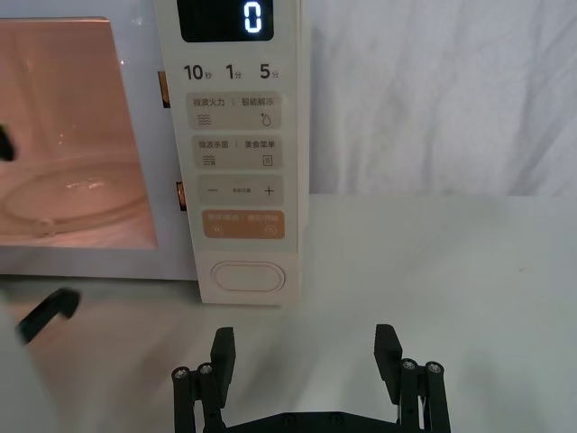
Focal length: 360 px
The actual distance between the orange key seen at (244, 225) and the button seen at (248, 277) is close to 2 inches.
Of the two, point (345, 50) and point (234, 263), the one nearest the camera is point (234, 263).
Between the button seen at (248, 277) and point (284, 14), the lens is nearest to point (284, 14).
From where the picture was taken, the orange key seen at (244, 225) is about 10 inches away.
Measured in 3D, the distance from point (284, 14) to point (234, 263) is 7 inches.
